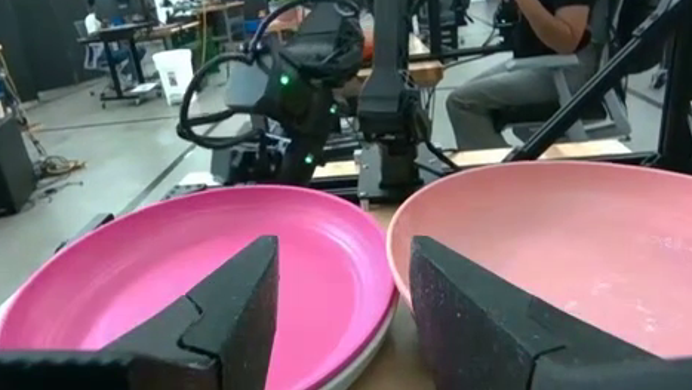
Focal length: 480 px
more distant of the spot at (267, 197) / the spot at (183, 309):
the spot at (267, 197)
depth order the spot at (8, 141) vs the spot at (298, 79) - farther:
the spot at (8, 141)
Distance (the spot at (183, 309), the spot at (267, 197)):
255 mm
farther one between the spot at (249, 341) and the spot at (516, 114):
the spot at (516, 114)
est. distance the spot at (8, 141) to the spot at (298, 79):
3670 mm
